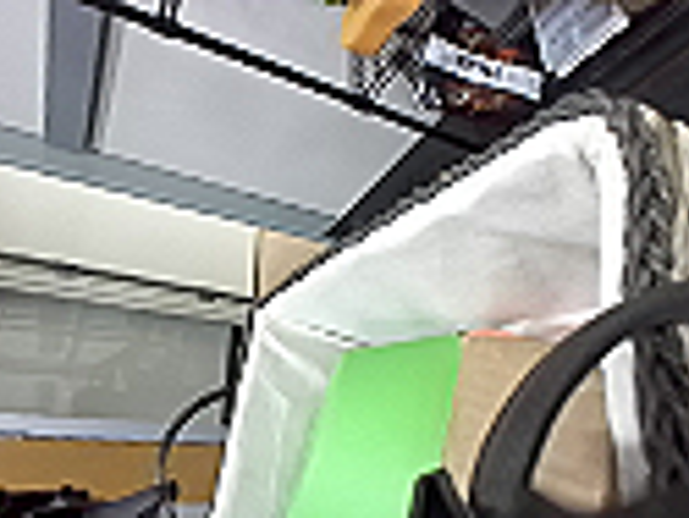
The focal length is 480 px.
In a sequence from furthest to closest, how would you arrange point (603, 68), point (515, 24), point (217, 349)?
point (217, 349), point (515, 24), point (603, 68)

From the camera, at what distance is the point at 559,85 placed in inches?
41.87

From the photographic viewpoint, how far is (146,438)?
1371mm

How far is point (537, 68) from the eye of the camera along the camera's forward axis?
106.9 centimetres

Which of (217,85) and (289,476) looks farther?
(217,85)

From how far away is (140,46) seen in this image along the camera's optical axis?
1.387 meters

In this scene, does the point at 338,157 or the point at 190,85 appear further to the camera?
the point at 338,157

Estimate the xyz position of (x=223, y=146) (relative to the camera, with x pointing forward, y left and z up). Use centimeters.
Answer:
(174.8, 42.6, 40.1)

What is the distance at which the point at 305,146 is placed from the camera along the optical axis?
1754 millimetres

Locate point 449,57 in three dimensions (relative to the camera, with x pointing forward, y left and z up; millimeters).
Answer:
(1024, -227, 433)

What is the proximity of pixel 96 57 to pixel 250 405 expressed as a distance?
132.1 centimetres

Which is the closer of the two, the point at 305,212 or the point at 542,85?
the point at 542,85

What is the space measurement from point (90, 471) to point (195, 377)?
1.878 m

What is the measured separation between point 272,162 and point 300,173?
0.119 meters

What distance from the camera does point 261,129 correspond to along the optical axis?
1.676 meters

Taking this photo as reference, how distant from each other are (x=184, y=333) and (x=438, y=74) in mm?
2602

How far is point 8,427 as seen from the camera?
1.261 meters

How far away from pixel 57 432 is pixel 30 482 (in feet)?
0.401

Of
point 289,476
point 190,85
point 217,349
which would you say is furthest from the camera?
point 217,349

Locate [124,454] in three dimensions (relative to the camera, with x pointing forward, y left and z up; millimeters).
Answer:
(1337, 593, -530)

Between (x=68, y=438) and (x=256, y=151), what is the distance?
105.9 cm

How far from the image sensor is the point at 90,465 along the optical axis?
129.7cm

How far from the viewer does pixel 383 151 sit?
178.3cm
